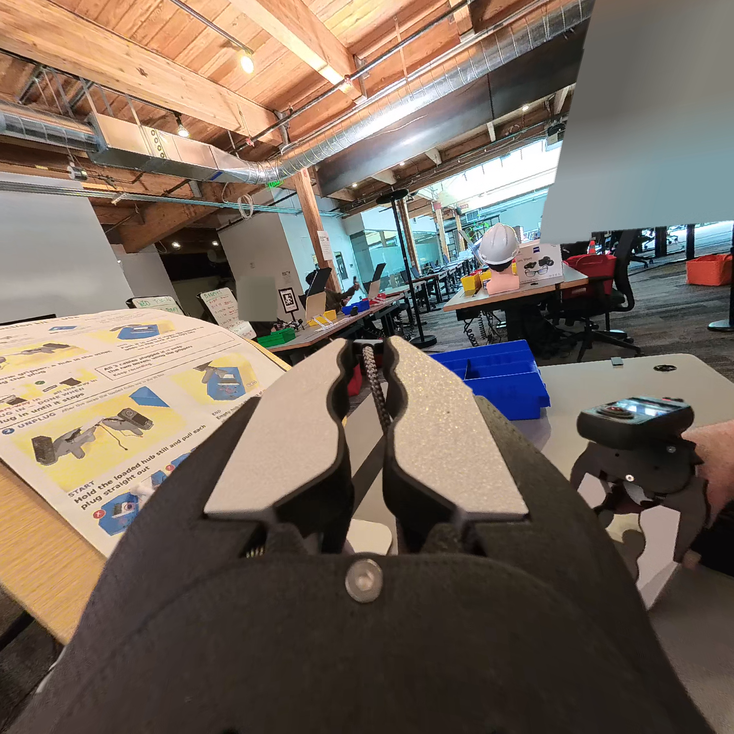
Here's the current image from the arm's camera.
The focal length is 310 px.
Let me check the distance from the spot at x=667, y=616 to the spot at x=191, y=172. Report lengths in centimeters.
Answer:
About 442.8 cm.
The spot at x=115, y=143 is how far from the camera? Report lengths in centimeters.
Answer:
Around 258.5 cm.
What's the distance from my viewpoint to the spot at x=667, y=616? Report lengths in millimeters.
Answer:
It's roughly 267 mm from the lens.
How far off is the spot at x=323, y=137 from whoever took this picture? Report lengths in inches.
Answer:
It's 147.4 in away.
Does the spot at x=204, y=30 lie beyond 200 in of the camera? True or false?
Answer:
false
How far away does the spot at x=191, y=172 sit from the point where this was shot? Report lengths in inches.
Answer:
Maybe 131.8 in.
